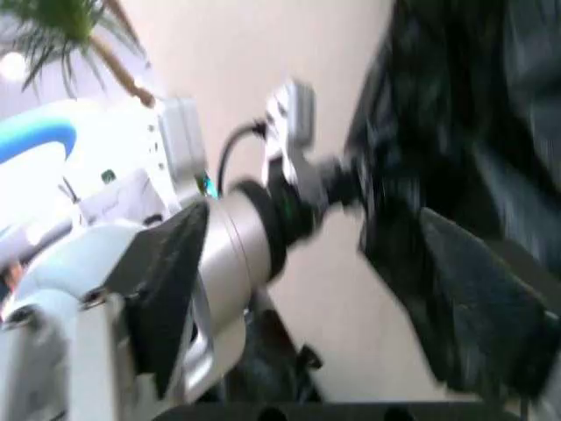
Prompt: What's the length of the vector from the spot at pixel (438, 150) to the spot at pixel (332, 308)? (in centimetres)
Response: Best guess: 38.2 cm.

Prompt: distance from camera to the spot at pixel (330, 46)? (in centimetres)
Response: That's 43.2 cm.

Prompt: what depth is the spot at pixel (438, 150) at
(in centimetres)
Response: Around 32.6 cm.

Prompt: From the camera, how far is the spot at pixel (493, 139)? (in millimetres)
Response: Its depth is about 290 mm.

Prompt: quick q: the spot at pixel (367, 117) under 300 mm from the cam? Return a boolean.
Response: false

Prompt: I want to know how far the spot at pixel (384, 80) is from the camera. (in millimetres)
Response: It's roughly 346 mm from the lens.

